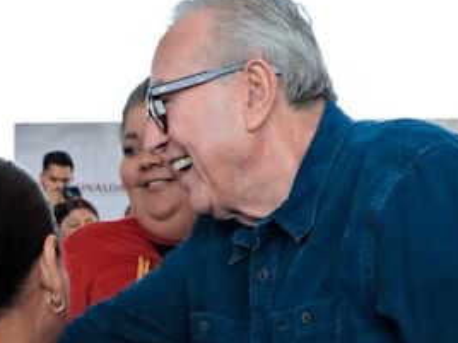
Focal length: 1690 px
How long is the eyeglasses seen at <182, 86> from one end to the other? -> 0.5 ft.
Estimate the distance between the camera and the eyeglasses seen at <182, 86>. -> 6.0 ft.
